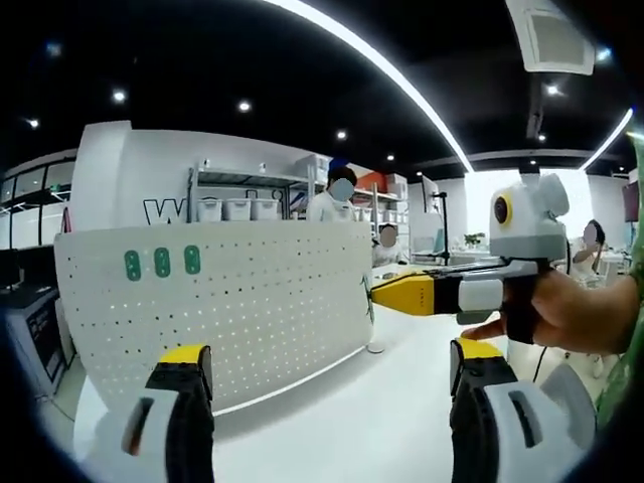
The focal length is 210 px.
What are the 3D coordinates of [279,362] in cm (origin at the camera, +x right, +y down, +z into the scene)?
(-10.0, 24.2, 38.9)

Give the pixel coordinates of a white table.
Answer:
[342,433]

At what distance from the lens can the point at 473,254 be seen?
2.605m

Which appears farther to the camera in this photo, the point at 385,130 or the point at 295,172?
the point at 385,130

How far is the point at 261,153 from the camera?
2877 mm

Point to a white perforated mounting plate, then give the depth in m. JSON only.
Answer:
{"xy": [231, 302], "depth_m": 0.327}

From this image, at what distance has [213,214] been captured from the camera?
76.96 inches

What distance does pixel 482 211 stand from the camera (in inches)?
172.21

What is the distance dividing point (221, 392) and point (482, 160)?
6026 mm

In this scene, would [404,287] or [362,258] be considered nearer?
[404,287]

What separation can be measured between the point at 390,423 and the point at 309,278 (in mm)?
342

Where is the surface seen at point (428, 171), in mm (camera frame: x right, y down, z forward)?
(2722, -2028, 5043)

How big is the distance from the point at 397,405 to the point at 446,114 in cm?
380.6

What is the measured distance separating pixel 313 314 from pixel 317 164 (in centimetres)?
277.5

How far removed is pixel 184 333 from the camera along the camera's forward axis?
267 mm

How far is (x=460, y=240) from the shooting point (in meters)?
3.411

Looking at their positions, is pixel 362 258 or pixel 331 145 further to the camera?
pixel 331 145

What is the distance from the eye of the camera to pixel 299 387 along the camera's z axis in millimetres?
407

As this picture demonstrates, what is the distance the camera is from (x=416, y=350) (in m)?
0.531
